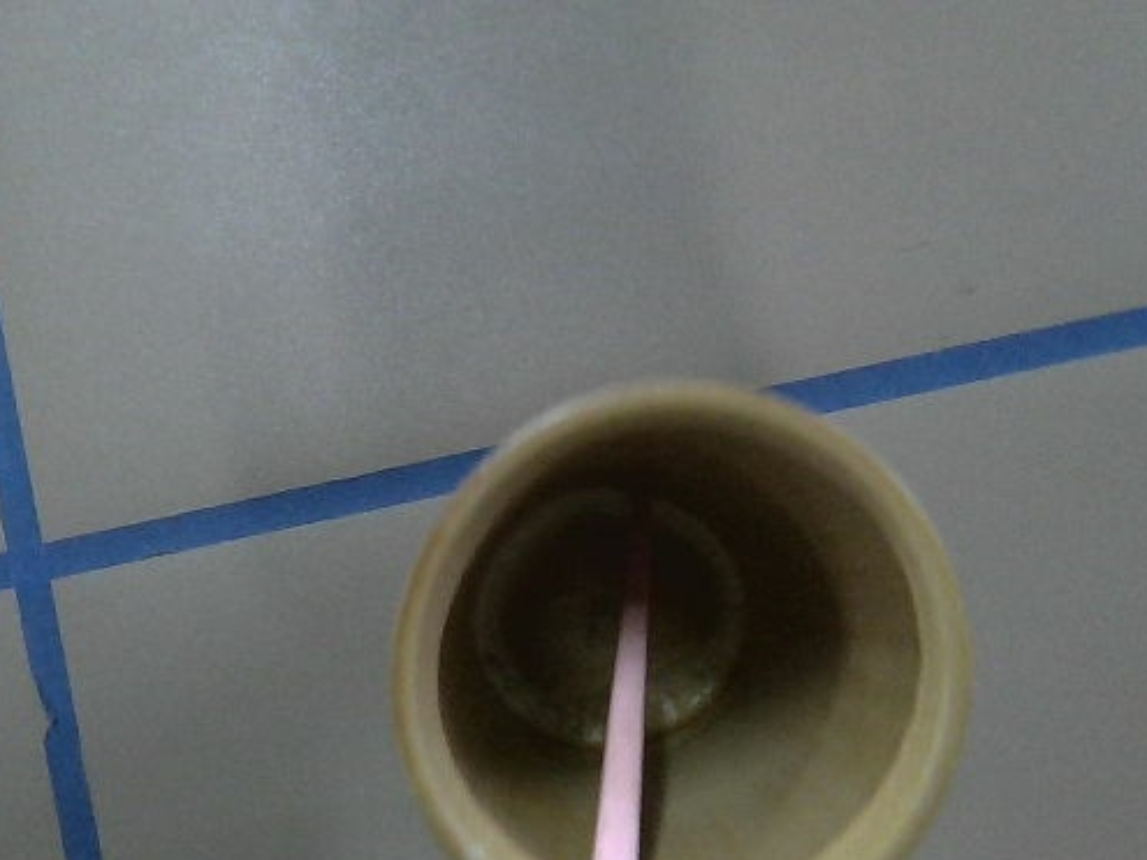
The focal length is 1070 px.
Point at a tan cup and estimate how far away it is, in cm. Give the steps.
Location: (830, 810)
Opposite edges: (405, 608), (960, 739)
Size in pixels = √((960 − 405)² + (739 − 608)²) = 570 px
Real size ≈ 8.3 cm
Depth = focal length × real size ÷ size in pixels = 1070 × 8.3 ÷ 570 = 15.6 cm
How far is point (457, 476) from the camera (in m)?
0.284
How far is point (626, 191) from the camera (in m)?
0.284
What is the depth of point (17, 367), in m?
0.289
